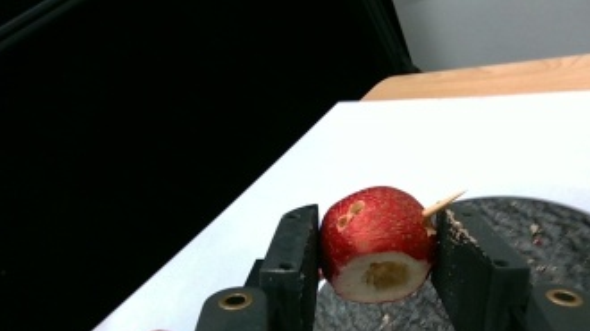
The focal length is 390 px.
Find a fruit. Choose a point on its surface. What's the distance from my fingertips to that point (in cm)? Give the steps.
Where the fingertips would meet: pixel (380, 235), depth ~ 11.2 cm
Fruit: pixel (378, 240), depth ~ 8.7 cm
Forward = object depth - fingertip depth = 8.7 - 11.2 = -2.5 cm
Right of the fingertips ~ -0.2 cm
Down from the fingertips ~ 0.0 cm
Total distance = sqrt(forward**2 + right**2 + down**2) = sqrt((-2.5)**2 + (-0.2)**2 + 0.0**2) = 2.5 cm
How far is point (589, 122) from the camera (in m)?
0.297
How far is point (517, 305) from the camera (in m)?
0.072
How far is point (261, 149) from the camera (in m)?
1.064
